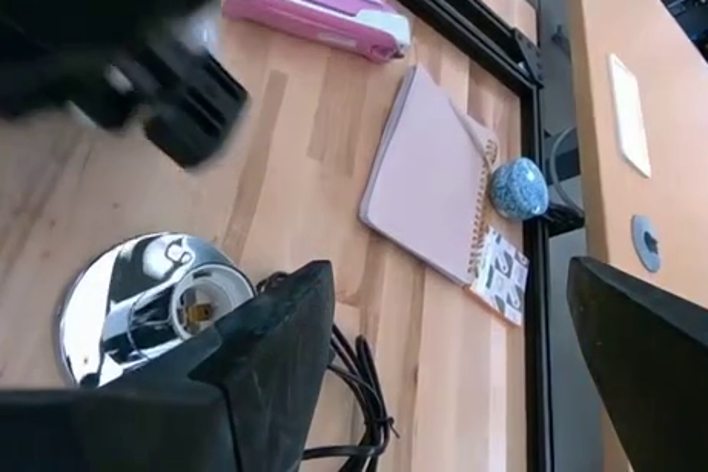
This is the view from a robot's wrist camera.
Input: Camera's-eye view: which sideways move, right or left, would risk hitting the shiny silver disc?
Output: left
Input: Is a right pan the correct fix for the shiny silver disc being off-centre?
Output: no
